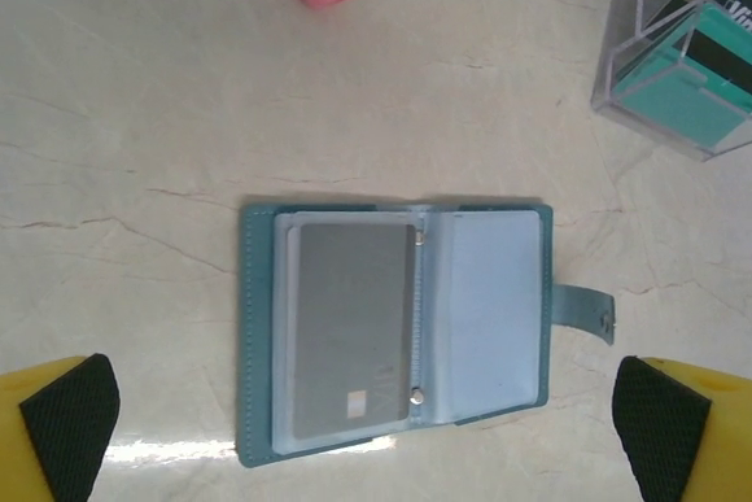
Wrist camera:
In terms of real-world dimensions, which object is larger, the grey VIP card or the teal folding card holder @ column 392, row 319? Format: JSON
Answer:
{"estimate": "teal folding card holder"}
If the grey VIP card @ column 355, row 300 had to go to where the teal folding card holder @ column 392, row 319 is, what would the move be in the camera's left/right, up/down and forward/back directions? (in inches) Positive means left and down and forward. Format: JSON
Answer:
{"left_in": -0.6, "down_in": 0.4, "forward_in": 0.3}
